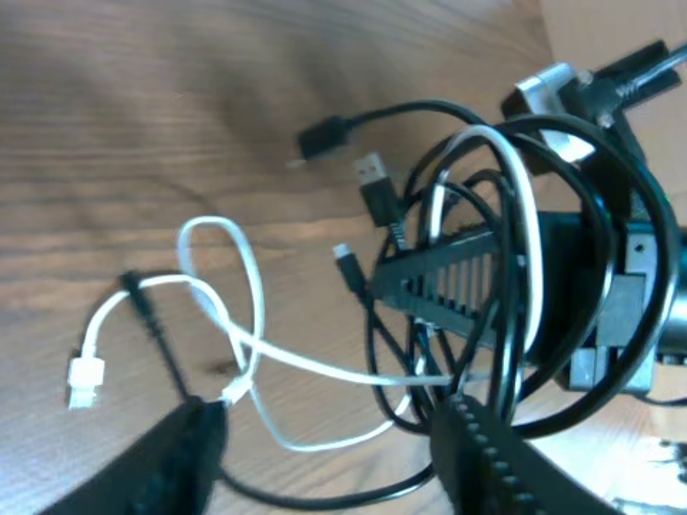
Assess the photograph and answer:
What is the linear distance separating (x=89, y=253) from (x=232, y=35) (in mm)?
206

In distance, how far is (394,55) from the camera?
0.50 metres

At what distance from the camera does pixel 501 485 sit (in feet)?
0.23

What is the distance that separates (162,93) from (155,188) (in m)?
0.07

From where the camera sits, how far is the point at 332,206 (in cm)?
40.2

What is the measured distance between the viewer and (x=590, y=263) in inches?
7.36

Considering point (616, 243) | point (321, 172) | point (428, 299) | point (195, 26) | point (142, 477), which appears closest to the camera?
point (142, 477)

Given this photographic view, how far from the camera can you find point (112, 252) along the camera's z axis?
0.28 m

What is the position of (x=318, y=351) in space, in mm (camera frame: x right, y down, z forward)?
(-20, 74, 366)

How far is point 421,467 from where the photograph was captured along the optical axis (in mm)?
420

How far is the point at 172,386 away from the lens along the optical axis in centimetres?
28.6

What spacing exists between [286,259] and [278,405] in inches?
4.27

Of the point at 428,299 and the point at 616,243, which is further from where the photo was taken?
the point at 428,299

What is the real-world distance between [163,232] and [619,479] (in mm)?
741

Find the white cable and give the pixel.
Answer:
(256, 292)

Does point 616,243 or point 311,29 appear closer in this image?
point 616,243

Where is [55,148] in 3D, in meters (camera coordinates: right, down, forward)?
(-0.168, -0.064, 0.264)

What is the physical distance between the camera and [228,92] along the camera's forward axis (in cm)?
35.0
